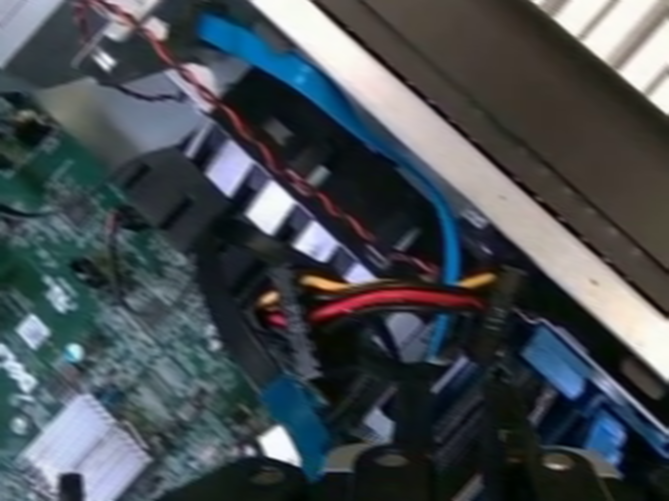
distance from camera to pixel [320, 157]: 24.4 cm
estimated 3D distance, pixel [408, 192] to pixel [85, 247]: 18.3 cm
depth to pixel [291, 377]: 16.7 cm
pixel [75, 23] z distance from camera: 29.1 cm
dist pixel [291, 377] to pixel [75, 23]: 19.2 cm
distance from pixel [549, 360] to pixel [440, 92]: 7.0 cm
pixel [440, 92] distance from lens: 17.7 cm
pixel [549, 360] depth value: 18.1 cm
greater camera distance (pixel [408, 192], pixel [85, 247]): Pixel [85, 247]
